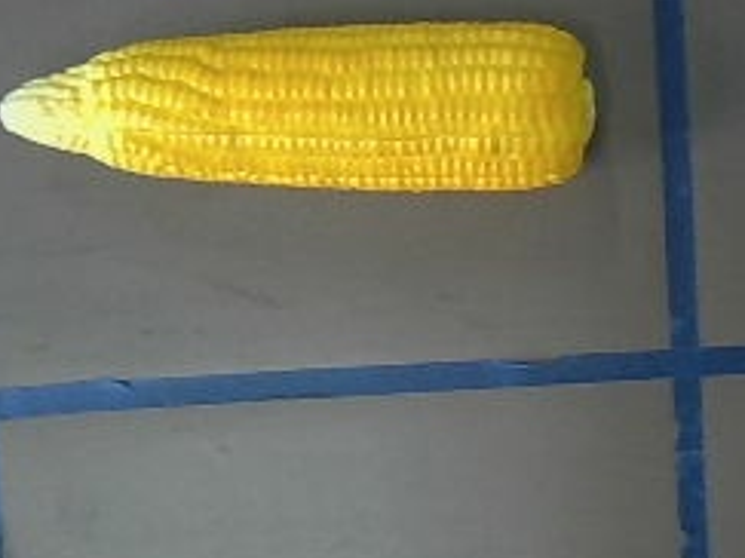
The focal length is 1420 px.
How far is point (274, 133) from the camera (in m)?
0.43
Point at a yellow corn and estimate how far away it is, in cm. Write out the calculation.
Pixel: (378, 108)
Edges: (1, 105), (593, 105)
Span in the image = 593 - 1 = 592 px
Physical span ≈ 18.4 cm
Distance from the camera = focal length * physical span / span in the image = 1420 * 18.4 / 592 = 44.1 cm
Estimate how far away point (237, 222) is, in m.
0.47
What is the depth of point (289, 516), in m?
0.48
